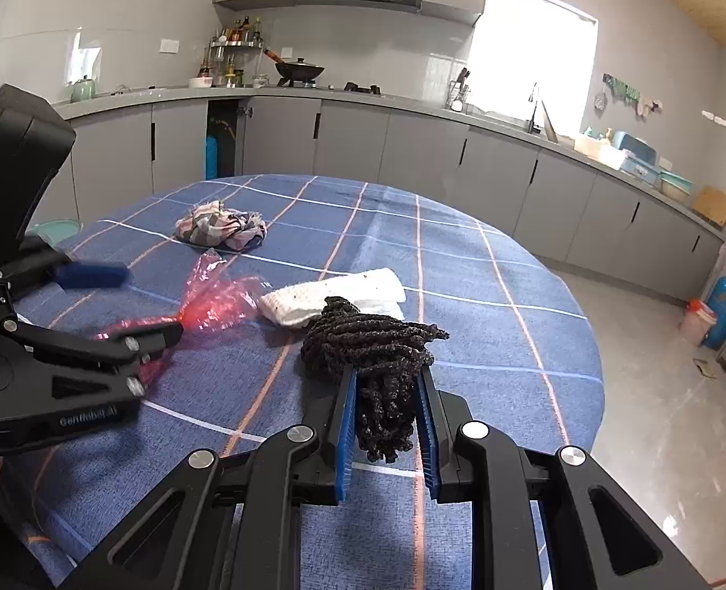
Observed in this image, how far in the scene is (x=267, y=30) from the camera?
5.766 ft

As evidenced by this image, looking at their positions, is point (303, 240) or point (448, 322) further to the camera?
point (303, 240)

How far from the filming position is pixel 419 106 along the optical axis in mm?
1511

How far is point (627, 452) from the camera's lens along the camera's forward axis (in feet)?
2.634

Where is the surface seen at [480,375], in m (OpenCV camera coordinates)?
(0.078, 0.054, 0.204)

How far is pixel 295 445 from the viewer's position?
7.1cm

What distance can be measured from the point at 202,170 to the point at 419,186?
3.857 ft

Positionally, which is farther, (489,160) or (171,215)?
(489,160)

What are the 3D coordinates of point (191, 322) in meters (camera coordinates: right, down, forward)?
(-0.110, 0.018, 0.188)

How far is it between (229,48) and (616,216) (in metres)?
2.949

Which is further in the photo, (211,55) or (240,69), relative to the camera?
(240,69)

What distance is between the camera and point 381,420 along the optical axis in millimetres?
105

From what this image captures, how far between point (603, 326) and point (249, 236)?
186.3 centimetres

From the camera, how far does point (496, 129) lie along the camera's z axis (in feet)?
4.937

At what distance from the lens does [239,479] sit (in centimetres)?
6.3

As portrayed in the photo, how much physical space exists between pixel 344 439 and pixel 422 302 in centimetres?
21.2

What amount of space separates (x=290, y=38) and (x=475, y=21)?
1.301 meters

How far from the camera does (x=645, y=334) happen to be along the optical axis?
4.738ft

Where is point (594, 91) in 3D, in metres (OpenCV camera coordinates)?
(1.724, -1.549, 1.635)

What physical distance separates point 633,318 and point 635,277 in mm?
482

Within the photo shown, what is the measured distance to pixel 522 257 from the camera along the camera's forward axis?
0.382 m

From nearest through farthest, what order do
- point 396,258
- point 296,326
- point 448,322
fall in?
point 296,326
point 448,322
point 396,258

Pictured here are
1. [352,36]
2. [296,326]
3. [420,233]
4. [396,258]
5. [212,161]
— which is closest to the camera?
[296,326]
